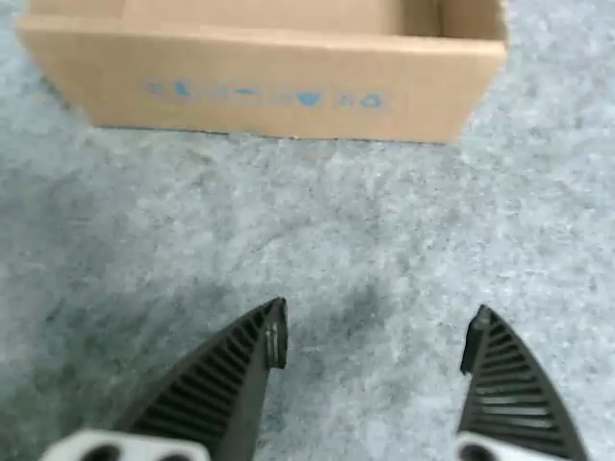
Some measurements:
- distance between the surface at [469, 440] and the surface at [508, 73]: 17 centimetres.
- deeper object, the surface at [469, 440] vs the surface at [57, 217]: The surface at [57, 217].
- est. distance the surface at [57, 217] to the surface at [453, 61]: 15 centimetres.
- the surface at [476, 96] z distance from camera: 15 centimetres.
